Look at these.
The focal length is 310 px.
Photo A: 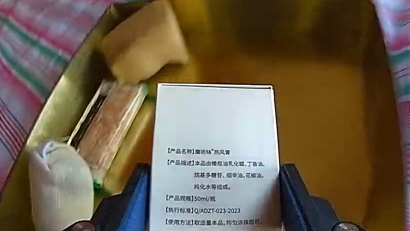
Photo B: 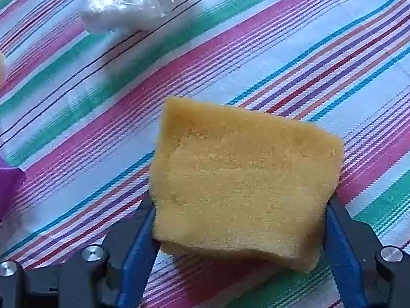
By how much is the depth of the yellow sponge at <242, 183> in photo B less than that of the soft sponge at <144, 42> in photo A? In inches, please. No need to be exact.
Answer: 7 in
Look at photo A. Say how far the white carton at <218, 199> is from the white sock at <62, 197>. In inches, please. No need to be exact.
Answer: roughly 5 in
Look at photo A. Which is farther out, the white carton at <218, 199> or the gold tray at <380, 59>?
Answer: the gold tray
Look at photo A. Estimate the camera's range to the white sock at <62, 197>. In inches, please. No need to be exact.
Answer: roughly 7 in
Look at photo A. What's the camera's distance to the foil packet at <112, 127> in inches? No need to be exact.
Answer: roughly 10 in
